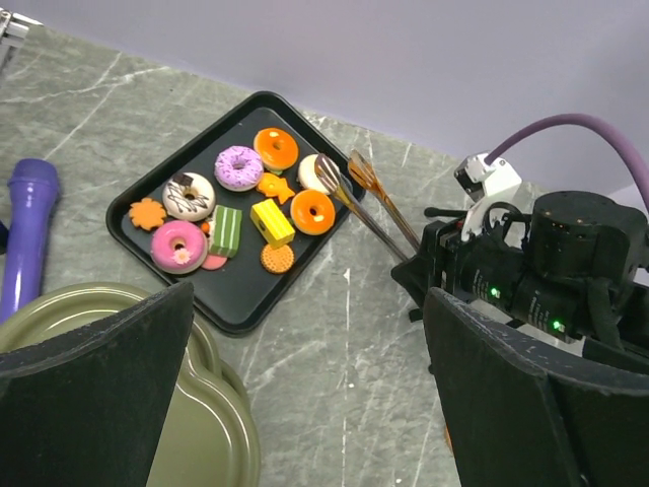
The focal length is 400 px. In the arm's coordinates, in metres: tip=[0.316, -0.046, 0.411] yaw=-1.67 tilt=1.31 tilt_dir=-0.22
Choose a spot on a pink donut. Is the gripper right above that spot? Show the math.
Pink donut: at (178, 244)
Going straight down, the gripper lands at: (210, 360)
Error right in the picture: about -0.037 m
Error up in the picture: about 0.158 m
Picture right, in the arm's axes = (cos(yaw), sin(yaw)) = (cos(-1.67), sin(-1.67)) = (-0.099, -0.995)
Picture up, in the arm's axes = (-sin(yaw), cos(yaw)) = (0.995, -0.099)
Move = error right * picture right + error up * picture up = -0.037 * (-0.099, -0.995) + 0.158 * (0.995, -0.099) = (0.161, 0.021) m
Goal = tip + move = (0.316, -0.046) + (0.161, 0.021) = (0.477, -0.025) m
Distance to move = sqrt(0.161^2 + 0.021^2) = 0.162 m
Lined up (within 0.02 m)? 0.162 >= 0.02, so no
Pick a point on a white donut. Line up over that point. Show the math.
White donut: at (188, 193)
Going straight down, the gripper lands at: (210, 360)
Error right in the picture: about -0.036 m
Error up in the picture: about 0.237 m
Picture right, in the arm's axes = (cos(yaw), sin(yaw)) = (cos(-1.67), sin(-1.67)) = (-0.099, -0.995)
Picture up, in the arm's axes = (-sin(yaw), cos(yaw)) = (0.995, -0.099)
Move = error right * picture right + error up * picture up = -0.036 * (-0.099, -0.995) + 0.237 * (0.995, -0.099) = (0.239, 0.012) m
Goal = tip + move = (0.316, -0.046) + (0.239, 0.012) = (0.555, -0.034) m
Distance to move = sqrt(0.239^2 + 0.012^2) = 0.239 m
Lined up already (within 0.02 m)? 0.239 >= 0.02, so no
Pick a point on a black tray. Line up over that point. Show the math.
Black tray: at (235, 294)
Going straight down, the gripper lands at: (210, 360)
Error right in the picture: about 0.047 m
Error up in the picture: about 0.106 m
Picture right, in the arm's axes = (cos(yaw), sin(yaw)) = (cos(-1.67), sin(-1.67)) = (-0.099, -0.995)
Picture up, in the arm's axes = (-sin(yaw), cos(yaw)) = (0.995, -0.099)
Move = error right * picture right + error up * picture up = 0.047 * (-0.099, -0.995) + 0.106 * (0.995, -0.099) = (0.101, -0.057) m
Goal = tip + move = (0.316, -0.046) + (0.101, -0.057) = (0.417, -0.103) m
Distance to move = sqrt(0.101^2 + (-0.057)^2) = 0.116 m
Lined up already (within 0.02 m)? 0.116 >= 0.02, so no
